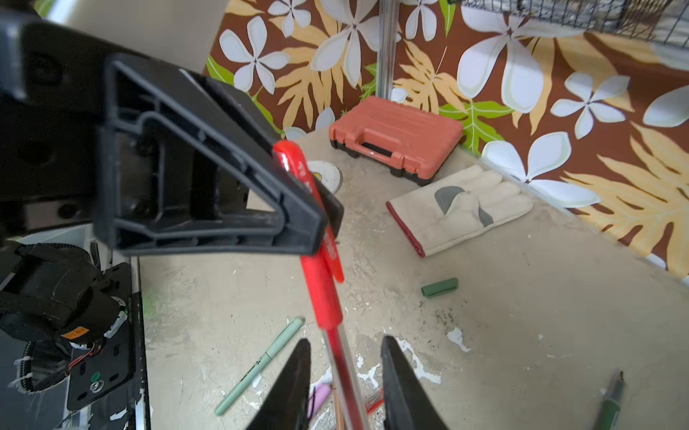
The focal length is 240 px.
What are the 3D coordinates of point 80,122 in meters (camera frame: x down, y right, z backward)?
(-0.027, -0.082, -0.076)

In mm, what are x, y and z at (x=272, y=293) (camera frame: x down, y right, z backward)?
(118, -112, -387)

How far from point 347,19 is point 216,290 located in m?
0.64

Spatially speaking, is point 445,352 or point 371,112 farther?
point 371,112

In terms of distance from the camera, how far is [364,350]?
328 millimetres

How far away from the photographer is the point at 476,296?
1.193 feet

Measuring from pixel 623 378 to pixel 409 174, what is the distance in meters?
0.40

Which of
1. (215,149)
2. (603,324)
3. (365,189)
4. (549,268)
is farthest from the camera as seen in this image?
(365,189)

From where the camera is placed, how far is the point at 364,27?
63.3 cm

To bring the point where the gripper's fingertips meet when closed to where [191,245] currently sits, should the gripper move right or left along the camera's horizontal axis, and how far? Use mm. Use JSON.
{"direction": "left", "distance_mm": 56}

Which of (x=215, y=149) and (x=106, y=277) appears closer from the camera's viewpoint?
(x=215, y=149)

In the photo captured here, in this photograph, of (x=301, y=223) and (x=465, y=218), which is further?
(x=465, y=218)

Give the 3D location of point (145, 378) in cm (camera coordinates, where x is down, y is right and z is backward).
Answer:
(20.7, -26.5, -32.5)

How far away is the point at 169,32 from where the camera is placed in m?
0.09

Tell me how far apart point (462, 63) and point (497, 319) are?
496mm

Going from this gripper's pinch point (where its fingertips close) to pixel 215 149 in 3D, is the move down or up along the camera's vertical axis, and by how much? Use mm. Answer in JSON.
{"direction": "up", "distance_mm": 70}

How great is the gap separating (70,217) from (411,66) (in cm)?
74.5

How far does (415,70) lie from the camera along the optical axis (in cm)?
65.6

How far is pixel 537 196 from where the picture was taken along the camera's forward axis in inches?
18.84

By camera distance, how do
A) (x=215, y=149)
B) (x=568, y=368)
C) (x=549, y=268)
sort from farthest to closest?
(x=549, y=268), (x=568, y=368), (x=215, y=149)

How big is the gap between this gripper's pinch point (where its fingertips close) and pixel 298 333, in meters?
0.28

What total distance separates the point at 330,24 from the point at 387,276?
56.2 centimetres

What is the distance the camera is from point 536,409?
0.917ft

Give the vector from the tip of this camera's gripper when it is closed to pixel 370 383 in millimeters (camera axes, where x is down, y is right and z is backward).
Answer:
(148, 34, -210)

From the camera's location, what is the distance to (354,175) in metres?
0.55

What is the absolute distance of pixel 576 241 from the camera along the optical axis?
0.41 meters

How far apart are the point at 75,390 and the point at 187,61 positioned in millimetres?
440
